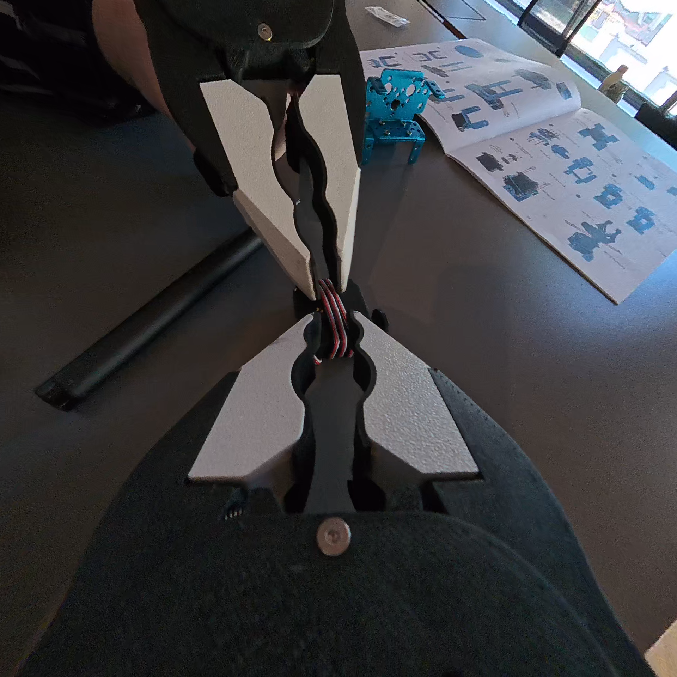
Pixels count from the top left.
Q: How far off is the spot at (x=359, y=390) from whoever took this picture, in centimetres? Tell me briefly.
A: The spot at (x=359, y=390) appears at a camera distance of 16.6 centimetres.
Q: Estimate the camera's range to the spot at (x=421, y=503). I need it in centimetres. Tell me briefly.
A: The spot at (x=421, y=503) appears at a camera distance of 5.8 centimetres.
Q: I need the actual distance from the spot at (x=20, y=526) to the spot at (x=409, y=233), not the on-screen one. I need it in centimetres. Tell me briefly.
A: The estimated distance from the spot at (x=409, y=233) to the spot at (x=20, y=526) is 27.4 centimetres.
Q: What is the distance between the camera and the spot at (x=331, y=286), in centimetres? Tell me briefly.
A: The spot at (x=331, y=286) has a depth from the camera of 16.3 centimetres.
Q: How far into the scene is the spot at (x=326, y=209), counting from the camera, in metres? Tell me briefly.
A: The spot at (x=326, y=209) sits 0.145 metres from the camera.
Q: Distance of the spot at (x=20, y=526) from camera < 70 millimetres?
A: no
